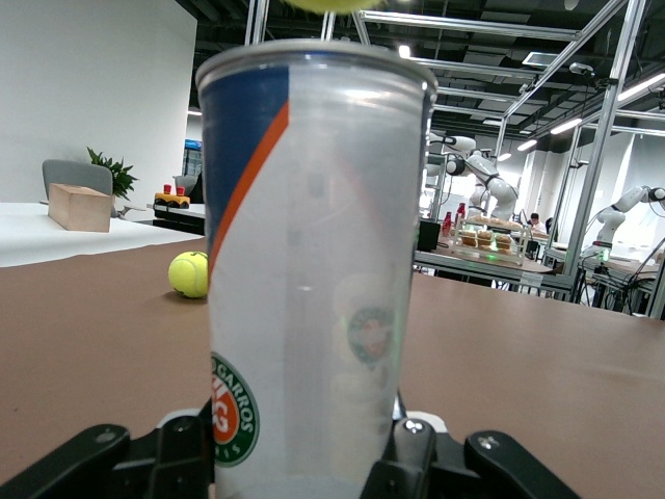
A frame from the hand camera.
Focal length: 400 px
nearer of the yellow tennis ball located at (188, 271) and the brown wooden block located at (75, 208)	yellow tennis ball
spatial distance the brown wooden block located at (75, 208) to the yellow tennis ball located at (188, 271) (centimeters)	60.3
